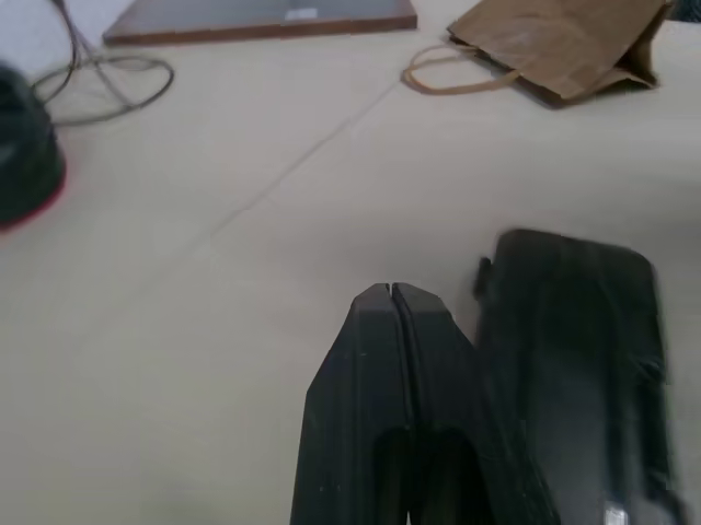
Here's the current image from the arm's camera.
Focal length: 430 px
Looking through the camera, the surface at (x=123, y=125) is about 41.2 centimetres away.
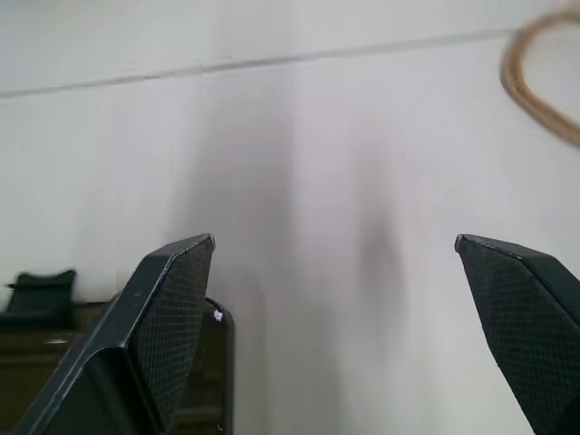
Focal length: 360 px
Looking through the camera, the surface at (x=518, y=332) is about 7.3 centimetres away.
